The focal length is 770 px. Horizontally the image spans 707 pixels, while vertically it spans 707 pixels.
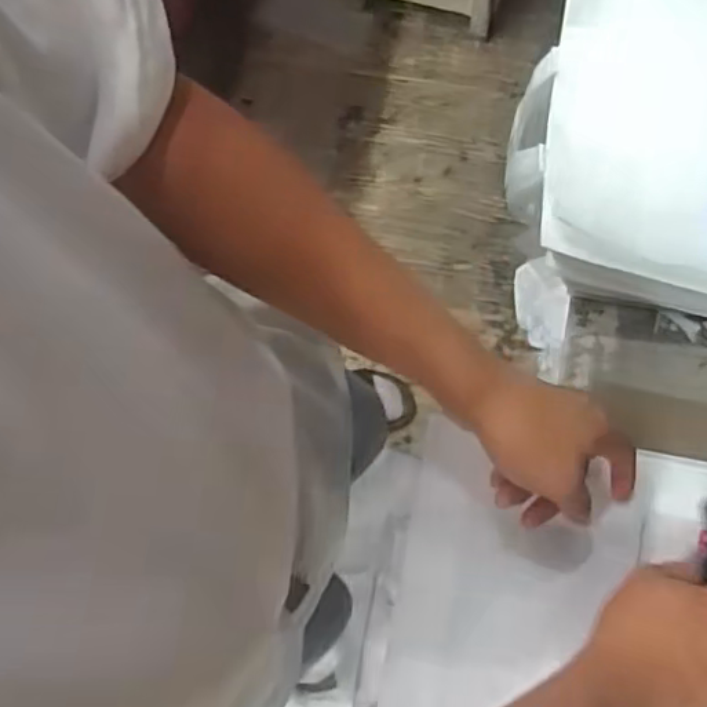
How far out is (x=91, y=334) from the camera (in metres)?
0.29

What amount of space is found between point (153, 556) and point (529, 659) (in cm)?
30.4

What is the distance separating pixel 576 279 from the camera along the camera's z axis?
2.018 ft

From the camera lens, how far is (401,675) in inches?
21.43

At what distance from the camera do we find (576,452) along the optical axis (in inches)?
17.24

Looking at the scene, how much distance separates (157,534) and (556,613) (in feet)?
0.99

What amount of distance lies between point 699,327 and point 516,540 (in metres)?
0.27

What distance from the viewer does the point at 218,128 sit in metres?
0.38

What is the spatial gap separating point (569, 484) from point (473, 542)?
12.3 centimetres

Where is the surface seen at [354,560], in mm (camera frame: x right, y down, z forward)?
(12, 351, 1415)

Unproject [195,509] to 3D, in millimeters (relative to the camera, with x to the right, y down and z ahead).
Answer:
(-63, 62, 340)

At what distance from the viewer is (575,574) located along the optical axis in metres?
0.53

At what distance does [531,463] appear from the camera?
1.397ft

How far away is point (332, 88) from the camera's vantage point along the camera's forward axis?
1.52 metres

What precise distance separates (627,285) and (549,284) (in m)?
0.81

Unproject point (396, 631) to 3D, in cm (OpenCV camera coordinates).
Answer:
(3.3, 18.3, 54.6)

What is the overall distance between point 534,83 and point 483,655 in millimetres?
478

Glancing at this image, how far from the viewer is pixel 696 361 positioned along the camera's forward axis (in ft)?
2.13
